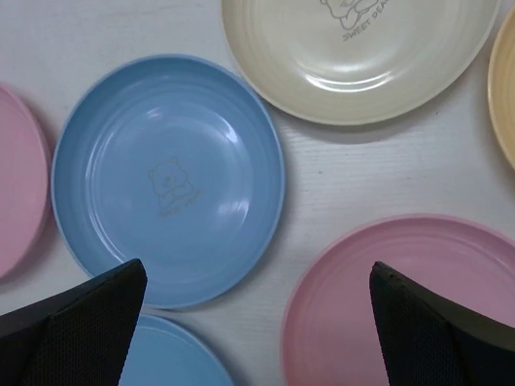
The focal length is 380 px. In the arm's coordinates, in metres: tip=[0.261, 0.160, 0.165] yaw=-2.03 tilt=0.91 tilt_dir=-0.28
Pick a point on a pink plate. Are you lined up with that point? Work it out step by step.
Pink plate: pixel (5, 154)
Going straight down, the gripper lands at: (307, 250)
Offset right in the picture ≈ -0.282 m
Offset up in the picture ≈ 0.085 m
Picture right, in the arm's axes = (cos(yaw), sin(yaw)) = (cos(-2.03), sin(-2.03)) = (-0.443, -0.896)
Picture up, in the arm's axes = (-sin(yaw), cos(yaw)) = (0.896, -0.443)
Move = offset right * picture right + offset up * picture up = -0.282 * (-0.443, -0.896) + 0.085 * (0.896, -0.443) = (0.201, 0.215) m
Target = tip + move = (0.261, 0.160) + (0.201, 0.215) = (0.462, 0.375) m
Distance to move = sqrt(0.201^2 + 0.215^2) = 0.294 m
Lined up (within 0.02 m)? 0.294 >= 0.02, so no
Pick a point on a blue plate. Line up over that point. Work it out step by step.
Blue plate: pixel (169, 169)
Going straight down, the gripper lands at: (307, 250)
Offset right in the picture ≈ -0.116 m
Offset up in the picture ≈ 0.066 m
Picture right, in the arm's axes = (cos(yaw), sin(yaw)) = (cos(-2.03), sin(-2.03)) = (-0.443, -0.896)
Picture up, in the arm's axes = (-sin(yaw), cos(yaw)) = (0.896, -0.443)
Move = offset right * picture right + offset up * picture up = -0.116 * (-0.443, -0.896) + 0.066 * (0.896, -0.443) = (0.111, 0.075) m
Target = tip + move = (0.261, 0.160) + (0.111, 0.075) = (0.372, 0.235) m
Distance to move = sqrt(0.111^2 + 0.075^2) = 0.134 m
Lined up before the move (within 0.02 m)? 0.134 >= 0.02, so no
